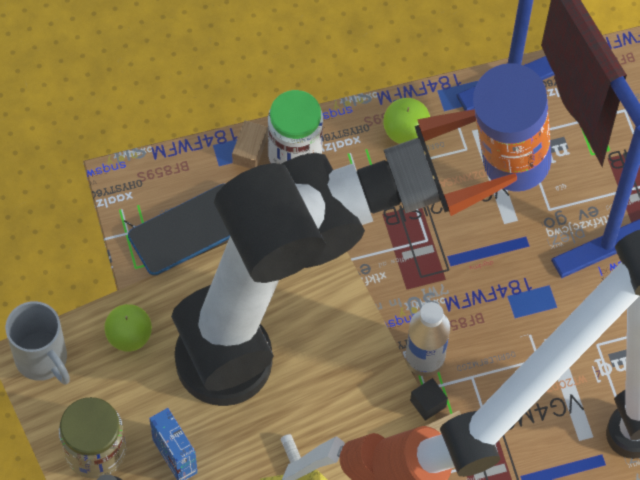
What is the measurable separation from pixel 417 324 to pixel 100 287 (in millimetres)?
1172

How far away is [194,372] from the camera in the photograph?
10.123 ft

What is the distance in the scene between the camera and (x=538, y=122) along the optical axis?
9.040ft

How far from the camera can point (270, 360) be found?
304.5 centimetres

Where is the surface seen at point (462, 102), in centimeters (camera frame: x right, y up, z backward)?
(20.3, 19.6, -329.1)

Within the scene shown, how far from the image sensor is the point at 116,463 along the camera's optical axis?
3.04 metres

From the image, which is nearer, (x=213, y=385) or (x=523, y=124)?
(x=523, y=124)

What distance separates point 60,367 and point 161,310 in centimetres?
19.1

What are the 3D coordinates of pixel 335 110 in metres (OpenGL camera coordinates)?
(0.022, 0.185, -3.295)

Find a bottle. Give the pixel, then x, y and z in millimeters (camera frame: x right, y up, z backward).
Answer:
(427, 340), at (140, -131, -3018)

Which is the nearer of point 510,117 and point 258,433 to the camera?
point 510,117

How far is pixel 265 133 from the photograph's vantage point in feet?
10.64

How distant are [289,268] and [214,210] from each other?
0.43 meters

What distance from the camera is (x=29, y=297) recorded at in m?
4.06

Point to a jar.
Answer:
[294, 126]

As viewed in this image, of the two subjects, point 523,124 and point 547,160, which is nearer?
point 523,124

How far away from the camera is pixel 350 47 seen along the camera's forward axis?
4.28 meters

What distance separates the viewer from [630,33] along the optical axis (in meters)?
3.35

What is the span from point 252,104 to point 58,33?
0.39 m
